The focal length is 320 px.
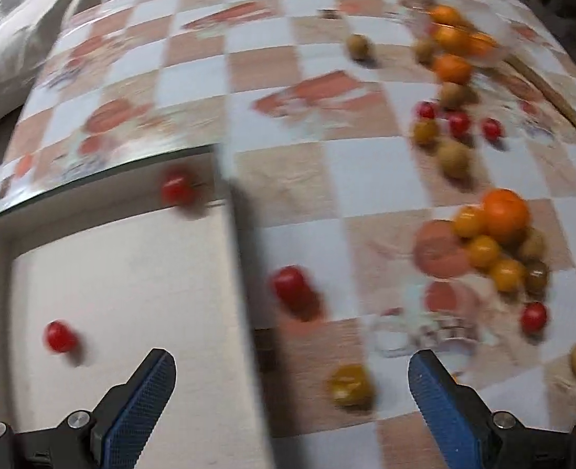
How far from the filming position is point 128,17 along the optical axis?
0.330 m

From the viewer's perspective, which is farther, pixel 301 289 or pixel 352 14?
pixel 352 14

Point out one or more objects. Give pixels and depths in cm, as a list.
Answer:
- shallow pale square tray (157, 299): 18.6 cm
- glossy peach-and-white checked cloth (362, 168): 22.3 cm
- small yellow tomato (350, 384): 15.3 cm

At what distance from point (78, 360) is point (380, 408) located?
0.636 ft

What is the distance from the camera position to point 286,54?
0.274 metres

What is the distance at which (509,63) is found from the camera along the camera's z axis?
285 mm

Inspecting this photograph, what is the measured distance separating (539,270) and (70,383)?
1.073 feet

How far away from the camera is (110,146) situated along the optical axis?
239 mm

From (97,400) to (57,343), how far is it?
44 mm

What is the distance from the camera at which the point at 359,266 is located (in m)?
0.196

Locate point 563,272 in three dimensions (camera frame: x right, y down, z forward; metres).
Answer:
(0.222, 0.024, 0.189)

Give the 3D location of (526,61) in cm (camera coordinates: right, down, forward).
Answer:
(31.1, -23.8, 29.4)

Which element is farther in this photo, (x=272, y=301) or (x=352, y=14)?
(x=352, y=14)

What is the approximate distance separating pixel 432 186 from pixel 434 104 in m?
0.073

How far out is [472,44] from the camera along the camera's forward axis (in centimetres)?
25.2

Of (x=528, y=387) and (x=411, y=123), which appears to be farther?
(x=411, y=123)

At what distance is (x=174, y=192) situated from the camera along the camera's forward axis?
0.650 ft

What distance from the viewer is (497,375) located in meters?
0.165
